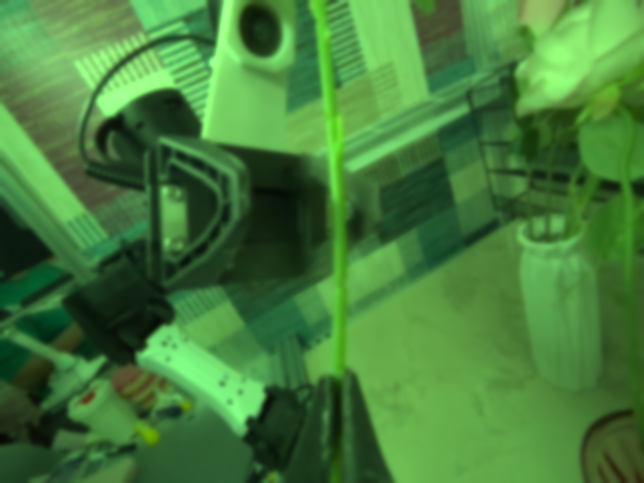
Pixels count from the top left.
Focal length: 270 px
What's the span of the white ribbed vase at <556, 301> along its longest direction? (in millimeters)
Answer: 238 mm
